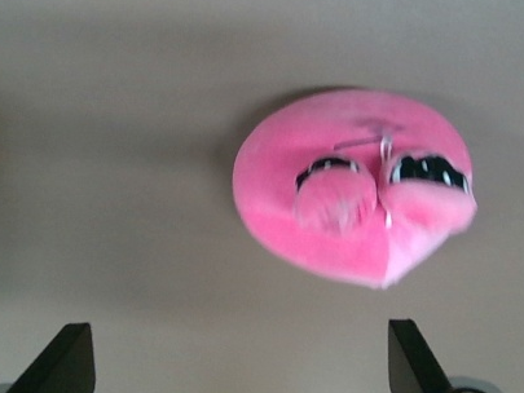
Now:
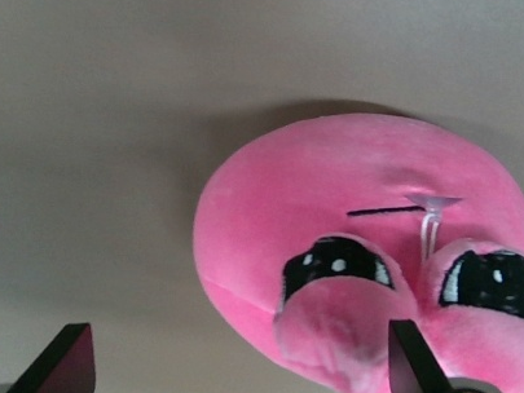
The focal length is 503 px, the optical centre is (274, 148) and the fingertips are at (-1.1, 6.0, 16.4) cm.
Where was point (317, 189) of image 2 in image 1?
[314, 135]
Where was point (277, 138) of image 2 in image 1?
[285, 111]
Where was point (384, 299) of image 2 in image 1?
[355, 177]
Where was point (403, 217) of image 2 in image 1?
[369, 145]
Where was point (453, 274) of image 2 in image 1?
[398, 166]
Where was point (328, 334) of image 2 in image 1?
[324, 198]
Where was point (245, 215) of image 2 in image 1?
[268, 160]
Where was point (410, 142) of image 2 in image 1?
[373, 102]
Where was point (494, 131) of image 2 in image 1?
[440, 97]
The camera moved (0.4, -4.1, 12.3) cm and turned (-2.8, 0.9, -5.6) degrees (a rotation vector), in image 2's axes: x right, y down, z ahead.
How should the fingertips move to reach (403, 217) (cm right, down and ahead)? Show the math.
Same point in image 1: (369, 145)
Lens distortion: small
Corrected for the turn = (369, 145) rotated by (2.8, -0.9, 5.6) degrees = (362, 129)
Parallax in y = 129 - 217 = -88 px
Pixels from centre = 129 - 148 = -19 px
Depth = (focal length * move down - pixels from centre * move ahead) / parallax = (503 * (-4.1) - (-19) * 12.3) / (-88) = (-2062.3 - (-233.7)) / (-88) = -1828.6 / (-88) = 20.8 cm
Right of the camera = (x - centre x) * depth / focal length = (403 - 274) * 20.8 / 503 = 5.3 cm
Down from the camera = (y - centre y) * depth / focal length = (217 - 148) * 20.8 / 503 = 2.9 cm
From the fingertips = (right, down, depth) - fingertips = (5.3, 2.9, 20.8) - (-1.1, 6.0, 16.4) = (6.4, -3.1, 4.4) cm
Between the fingers? no
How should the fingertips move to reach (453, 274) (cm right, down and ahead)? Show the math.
Same point in image 1: (398, 166)
Lens distortion: small
Corrected for the turn = (398, 166) rotated by (2.8, -0.9, 5.6) degrees = (388, 153)
Parallax in y = 153 - 274 = -121 px
Pixels from centre = 153 - 148 = 5 px
Depth = (focal length * move down - pixels from centre * move ahead) / parallax = (503 * (-4.1) - 5 * 12.3) / (-121) = (-2062.3 - 61.5) / (-121) = -2123.8 / (-121) = 17.6 cm
Right of the camera = (x - centre x) * depth / focal length = (453 - 274) * 17.6 / 503 = 6.3 cm
Down from the camera = (y - centre y) * depth / focal length = (274 - 148) * 17.6 / 503 = 4.4 cm
From the fingertips = (right, down, depth) - fingertips = (6.3, 4.4, 17.6) - (-1.1, 6.0, 16.4) = (7.4, -1.6, 1.2) cm
Between the fingers? no
